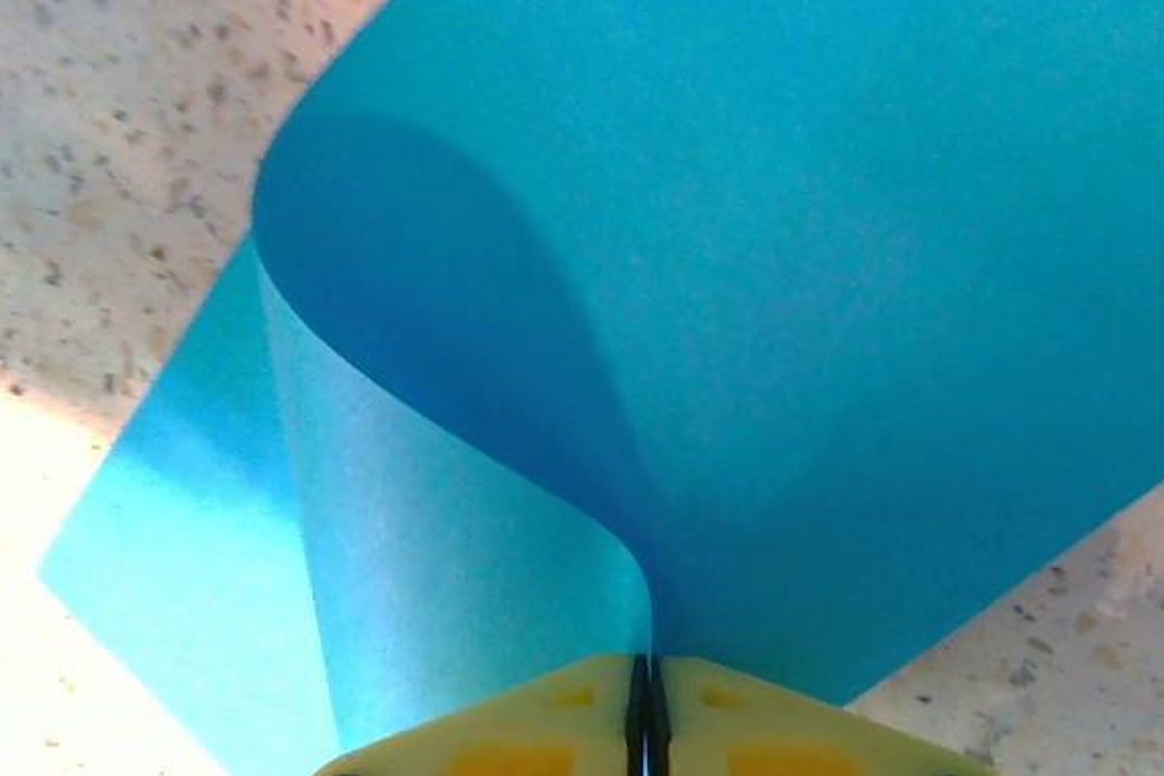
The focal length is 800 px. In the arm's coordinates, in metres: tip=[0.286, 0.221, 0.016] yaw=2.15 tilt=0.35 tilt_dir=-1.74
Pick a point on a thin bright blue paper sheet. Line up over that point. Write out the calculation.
Thin bright blue paper sheet: pixel (797, 254)
Spot straight below the gripper: (660, 660)
Error right in the picture ≈ 0.016 m
Error up in the picture ≈ 0.050 m
Picture right, in the arm's axes = (cos(yaw), sin(yaw)) = (cos(2.15), sin(2.15)) = (-0.547, 0.837)
Picture up, in the arm's axes = (-sin(yaw), cos(yaw)) = (-0.837, -0.547)
Move = error right · picture right + error up · picture up = 0.016 · (-0.547, 0.837) + 0.050 · (-0.837, -0.547) = (-0.051, -0.014) m
Target = tip + move = (0.286, 0.221) + (-0.051, -0.014) = (0.235, 0.207) m
Length of the move = √((-0.051)² + (-0.014)²) = 0.053 m
Lined up before moving (within 0.02 m)? 0.053 ≥ 0.02, so no
